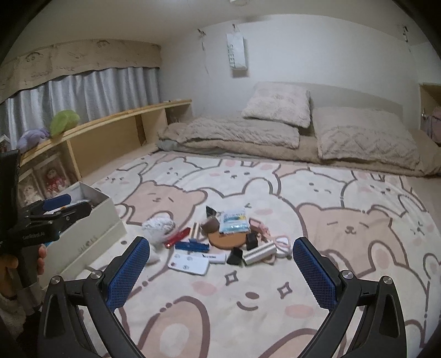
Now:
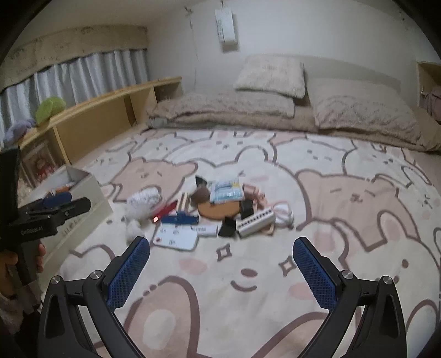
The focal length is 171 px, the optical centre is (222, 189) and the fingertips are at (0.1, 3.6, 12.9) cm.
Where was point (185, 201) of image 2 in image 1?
[197, 230]
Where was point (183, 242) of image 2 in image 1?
[196, 268]
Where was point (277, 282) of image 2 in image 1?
[275, 304]
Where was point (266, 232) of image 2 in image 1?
[267, 262]
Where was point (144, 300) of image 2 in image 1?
[161, 316]
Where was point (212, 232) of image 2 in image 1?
[222, 259]
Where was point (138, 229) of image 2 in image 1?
[154, 253]
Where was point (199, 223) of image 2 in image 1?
[209, 251]
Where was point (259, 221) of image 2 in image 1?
[263, 252]
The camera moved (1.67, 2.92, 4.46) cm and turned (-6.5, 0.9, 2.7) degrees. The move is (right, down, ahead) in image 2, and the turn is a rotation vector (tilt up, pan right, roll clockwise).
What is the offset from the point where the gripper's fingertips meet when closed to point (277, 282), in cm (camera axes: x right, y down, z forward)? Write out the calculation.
In image 1: (275, 304)
Lens distortion: too large to triangulate
Depth ≈ 19.8 cm
Right of the camera ≈ 7.4 cm
Down from the camera ≈ 12.7 cm
Offset = (right, down, depth) - fingertips = (7.4, 12.7, 19.8) - (0.1, 3.6, 12.9) = (7.3, 9.1, 6.9) cm
Would the fingertips close on that exact spot? no
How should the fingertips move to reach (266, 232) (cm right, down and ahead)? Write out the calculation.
In image 1: (267, 262)
Lens distortion: small
Corrected for the turn = (267, 262) rotated by (6.5, -0.9, -2.7) degrees = (265, 238)
Disparity in y = 238 - 232 = 6 px, too small to triangulate
Depth ≈ 27.1 cm
Right of the camera ≈ 7.3 cm
Down from the camera ≈ 7.2 cm
Offset = (right, down, depth) - fingertips = (7.3, 7.2, 27.1) - (0.1, 3.6, 12.9) = (7.2, 3.6, 14.2) cm
Would the fingertips close on that exact spot? no
